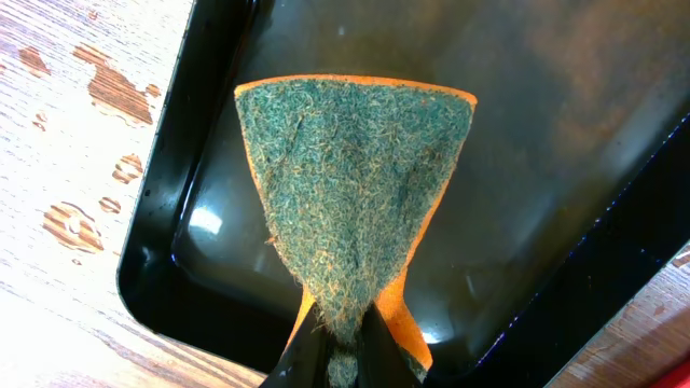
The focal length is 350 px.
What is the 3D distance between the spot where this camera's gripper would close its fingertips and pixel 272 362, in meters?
0.08

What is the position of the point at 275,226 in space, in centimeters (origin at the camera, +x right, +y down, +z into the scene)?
(-1.7, 0.8, 8.6)

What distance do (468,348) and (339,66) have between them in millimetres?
160

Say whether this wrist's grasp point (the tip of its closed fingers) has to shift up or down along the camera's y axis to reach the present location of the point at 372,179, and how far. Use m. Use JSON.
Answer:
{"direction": "up", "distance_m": 0.037}

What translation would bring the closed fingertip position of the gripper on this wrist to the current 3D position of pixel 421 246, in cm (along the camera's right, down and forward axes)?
(3.8, -0.9, 7.5)

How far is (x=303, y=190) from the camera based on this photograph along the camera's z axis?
8.3cm

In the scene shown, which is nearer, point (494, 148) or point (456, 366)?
point (494, 148)

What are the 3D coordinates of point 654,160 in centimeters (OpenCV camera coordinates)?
(13.1, -1.5, 14.6)

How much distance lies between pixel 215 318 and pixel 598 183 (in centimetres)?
18.5

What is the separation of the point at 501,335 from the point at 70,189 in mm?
231

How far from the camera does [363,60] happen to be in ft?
0.46

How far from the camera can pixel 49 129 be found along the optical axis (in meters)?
0.16

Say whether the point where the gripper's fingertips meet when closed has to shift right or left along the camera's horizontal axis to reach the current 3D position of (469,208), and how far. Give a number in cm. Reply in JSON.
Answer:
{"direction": "right", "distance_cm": 5.8}

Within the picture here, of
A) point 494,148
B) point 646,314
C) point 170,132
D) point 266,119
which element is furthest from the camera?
point 646,314

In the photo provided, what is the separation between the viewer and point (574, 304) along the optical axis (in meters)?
0.15

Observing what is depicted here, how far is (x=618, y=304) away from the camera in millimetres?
135

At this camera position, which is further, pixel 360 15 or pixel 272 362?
pixel 272 362

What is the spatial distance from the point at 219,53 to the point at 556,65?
131 millimetres

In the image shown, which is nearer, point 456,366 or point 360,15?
point 360,15

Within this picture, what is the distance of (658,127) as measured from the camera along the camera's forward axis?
0.14 meters

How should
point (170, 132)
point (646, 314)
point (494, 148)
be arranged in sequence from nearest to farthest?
1. point (170, 132)
2. point (494, 148)
3. point (646, 314)

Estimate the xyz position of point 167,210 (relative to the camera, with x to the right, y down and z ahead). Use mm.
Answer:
(-77, 7, 150)

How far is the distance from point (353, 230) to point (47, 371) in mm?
254

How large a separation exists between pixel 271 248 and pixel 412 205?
10.2 centimetres

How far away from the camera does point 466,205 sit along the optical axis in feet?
0.53

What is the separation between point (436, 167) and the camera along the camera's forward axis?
0.295 feet

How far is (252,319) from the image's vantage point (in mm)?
173
